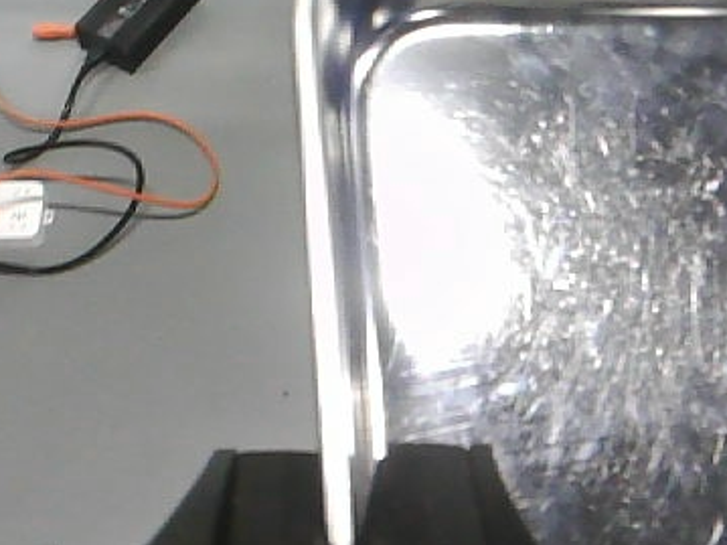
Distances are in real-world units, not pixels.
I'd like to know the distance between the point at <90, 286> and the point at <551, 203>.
116.8 cm
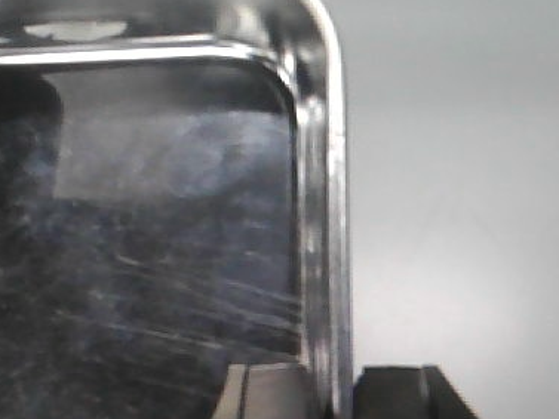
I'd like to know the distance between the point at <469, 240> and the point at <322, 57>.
107.7 cm
